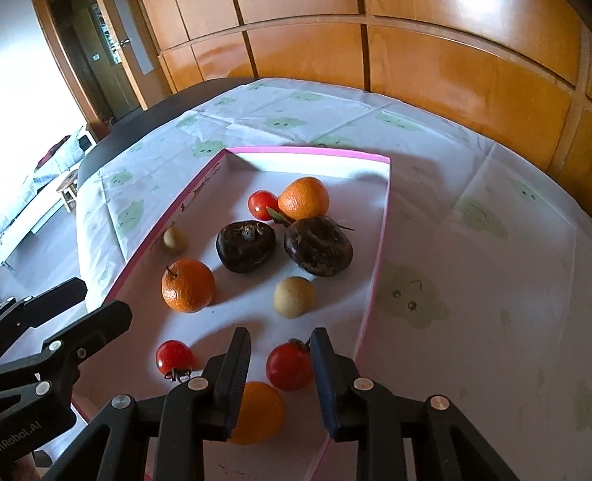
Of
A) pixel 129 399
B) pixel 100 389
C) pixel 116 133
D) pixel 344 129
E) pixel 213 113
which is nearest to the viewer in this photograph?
pixel 129 399

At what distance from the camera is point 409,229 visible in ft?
0.672

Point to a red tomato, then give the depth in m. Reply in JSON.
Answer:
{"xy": [288, 366], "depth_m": 0.126}

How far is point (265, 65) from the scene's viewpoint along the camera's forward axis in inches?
23.38

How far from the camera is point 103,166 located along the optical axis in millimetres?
430

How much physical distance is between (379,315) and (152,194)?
30.6 centimetres

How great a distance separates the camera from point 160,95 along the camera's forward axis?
1.843 meters

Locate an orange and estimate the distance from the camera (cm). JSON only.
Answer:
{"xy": [258, 414], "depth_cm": 10.4}

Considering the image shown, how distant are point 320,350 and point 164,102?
0.842 meters

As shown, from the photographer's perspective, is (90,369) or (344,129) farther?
(344,129)

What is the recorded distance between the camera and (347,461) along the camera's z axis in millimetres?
104

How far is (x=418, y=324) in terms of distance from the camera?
6.04 inches

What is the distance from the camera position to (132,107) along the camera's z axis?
2.925m

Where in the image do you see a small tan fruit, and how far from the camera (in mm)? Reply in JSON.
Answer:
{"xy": [294, 297], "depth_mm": 154}

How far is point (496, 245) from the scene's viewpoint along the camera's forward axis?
184mm

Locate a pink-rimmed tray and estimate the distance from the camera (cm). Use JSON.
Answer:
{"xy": [350, 296], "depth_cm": 17.1}

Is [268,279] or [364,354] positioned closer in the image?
[364,354]

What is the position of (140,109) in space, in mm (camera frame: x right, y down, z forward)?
(-2162, -1947, 2863)

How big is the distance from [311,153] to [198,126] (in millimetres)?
290

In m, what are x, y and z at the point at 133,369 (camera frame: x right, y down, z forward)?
(-0.124, 0.096, 0.150)

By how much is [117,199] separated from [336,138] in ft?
1.047
